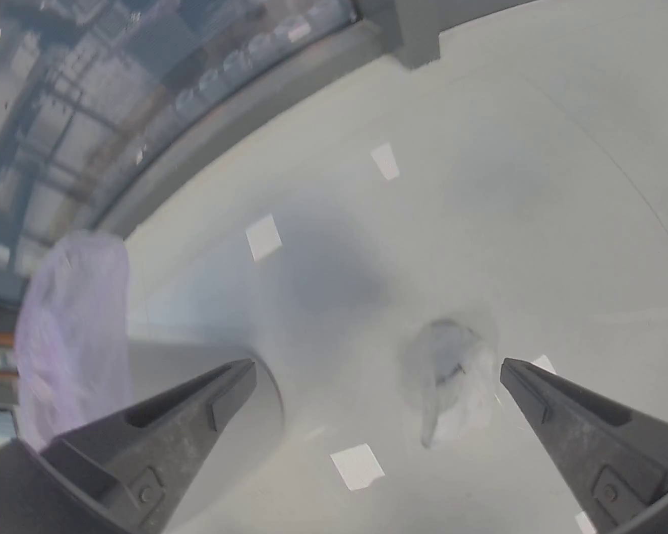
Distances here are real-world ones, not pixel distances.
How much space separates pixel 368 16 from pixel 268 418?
65.1cm

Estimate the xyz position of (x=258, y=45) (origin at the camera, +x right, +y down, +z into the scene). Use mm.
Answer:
(-165, -418, 401)

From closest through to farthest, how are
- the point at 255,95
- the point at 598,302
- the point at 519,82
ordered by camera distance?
the point at 598,302 < the point at 519,82 < the point at 255,95

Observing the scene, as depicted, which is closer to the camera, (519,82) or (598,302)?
(598,302)

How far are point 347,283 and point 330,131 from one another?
0.827 ft

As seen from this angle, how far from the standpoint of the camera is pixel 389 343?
29.0cm

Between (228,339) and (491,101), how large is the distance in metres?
0.529

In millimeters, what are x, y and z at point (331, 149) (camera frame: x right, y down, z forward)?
(-8, -183, 389)

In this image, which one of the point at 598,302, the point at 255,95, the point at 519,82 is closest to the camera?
the point at 598,302

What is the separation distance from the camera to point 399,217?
319 millimetres

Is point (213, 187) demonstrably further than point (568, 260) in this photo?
Yes

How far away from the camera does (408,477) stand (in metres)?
0.246

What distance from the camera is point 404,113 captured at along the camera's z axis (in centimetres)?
35.2

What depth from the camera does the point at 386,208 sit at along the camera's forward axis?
0.329m

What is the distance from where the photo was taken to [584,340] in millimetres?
198

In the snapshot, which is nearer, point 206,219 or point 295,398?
point 295,398

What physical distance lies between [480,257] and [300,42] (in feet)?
1.696

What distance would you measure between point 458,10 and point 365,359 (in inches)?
24.93

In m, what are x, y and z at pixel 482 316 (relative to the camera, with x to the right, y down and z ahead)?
(0.157, 0.057, 0.254)

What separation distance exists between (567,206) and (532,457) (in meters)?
0.291

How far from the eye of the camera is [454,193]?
296 millimetres

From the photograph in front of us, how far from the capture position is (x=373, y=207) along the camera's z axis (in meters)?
0.337

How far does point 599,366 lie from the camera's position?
7.22 inches
